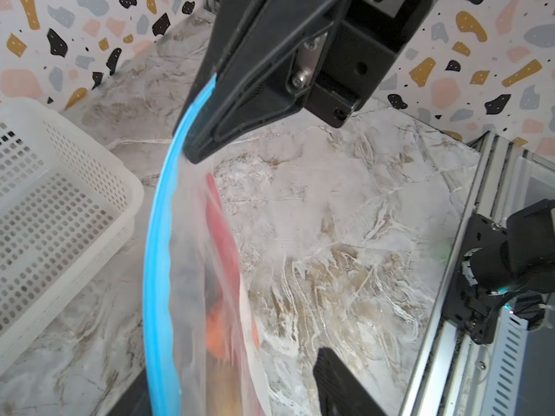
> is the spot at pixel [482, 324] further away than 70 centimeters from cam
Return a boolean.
false
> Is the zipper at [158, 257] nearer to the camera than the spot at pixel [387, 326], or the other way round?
Pretty sure it's the zipper at [158, 257].
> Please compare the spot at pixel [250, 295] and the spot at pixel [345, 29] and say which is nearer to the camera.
That would be the spot at pixel [345, 29].
